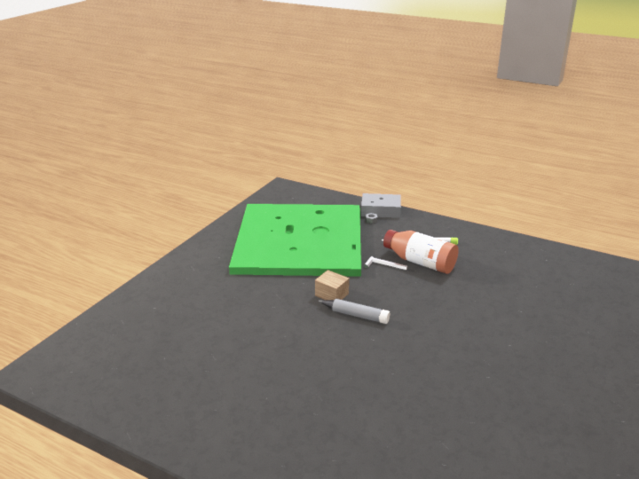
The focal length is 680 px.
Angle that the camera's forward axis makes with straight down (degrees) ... 60 deg
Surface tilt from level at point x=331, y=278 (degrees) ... 0 deg
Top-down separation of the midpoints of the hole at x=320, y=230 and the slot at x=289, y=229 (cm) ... 5 centimeters
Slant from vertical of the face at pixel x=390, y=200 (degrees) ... 90 deg
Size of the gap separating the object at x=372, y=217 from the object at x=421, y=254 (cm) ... 8 centimeters
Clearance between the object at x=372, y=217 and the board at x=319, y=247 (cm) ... 1 centimeter
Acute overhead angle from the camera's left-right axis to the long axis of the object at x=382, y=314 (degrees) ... 23 deg
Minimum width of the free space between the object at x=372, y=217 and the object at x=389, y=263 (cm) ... 12 centimeters
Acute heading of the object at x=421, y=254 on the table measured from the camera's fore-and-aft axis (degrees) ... 54 deg
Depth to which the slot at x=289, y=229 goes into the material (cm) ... 1 centimeter
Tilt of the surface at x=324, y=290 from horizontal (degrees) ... 90 deg
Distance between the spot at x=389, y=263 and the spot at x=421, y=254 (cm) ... 5 centimeters
